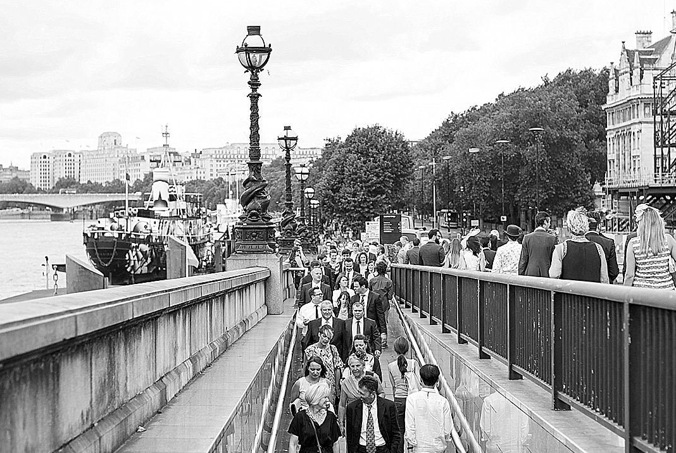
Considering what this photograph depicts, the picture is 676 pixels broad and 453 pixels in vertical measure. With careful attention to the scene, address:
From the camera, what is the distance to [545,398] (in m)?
7.88

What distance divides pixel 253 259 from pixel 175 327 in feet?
38.7

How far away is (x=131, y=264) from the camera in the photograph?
64.9 m

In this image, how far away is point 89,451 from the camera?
15.1 feet

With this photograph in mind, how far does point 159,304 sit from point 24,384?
8.59ft

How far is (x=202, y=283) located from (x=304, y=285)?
12.4 meters

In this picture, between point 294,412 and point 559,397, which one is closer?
point 559,397

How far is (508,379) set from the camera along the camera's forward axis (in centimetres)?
929

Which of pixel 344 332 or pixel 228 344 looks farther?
pixel 344 332

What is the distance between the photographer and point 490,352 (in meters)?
10.8

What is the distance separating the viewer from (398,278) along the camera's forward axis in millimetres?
27433

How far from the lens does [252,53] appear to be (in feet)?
57.4

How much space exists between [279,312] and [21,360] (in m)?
15.8

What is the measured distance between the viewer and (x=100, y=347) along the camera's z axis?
197 inches

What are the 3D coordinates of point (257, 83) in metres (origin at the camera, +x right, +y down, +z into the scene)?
(-1.42, -2.52, 17.92)

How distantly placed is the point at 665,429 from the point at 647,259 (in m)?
4.51

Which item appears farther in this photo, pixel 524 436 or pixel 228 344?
pixel 228 344

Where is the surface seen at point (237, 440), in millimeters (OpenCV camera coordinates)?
(-692, 1473, 7065)

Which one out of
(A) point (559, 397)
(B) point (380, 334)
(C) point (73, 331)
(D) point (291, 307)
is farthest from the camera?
(D) point (291, 307)

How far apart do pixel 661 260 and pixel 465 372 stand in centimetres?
310

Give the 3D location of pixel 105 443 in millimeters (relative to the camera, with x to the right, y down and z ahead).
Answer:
(-1112, 1036, 4886)

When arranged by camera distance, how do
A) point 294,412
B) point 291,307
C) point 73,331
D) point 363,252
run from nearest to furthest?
1. point 73,331
2. point 294,412
3. point 291,307
4. point 363,252

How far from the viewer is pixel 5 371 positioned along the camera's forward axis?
11.9 ft
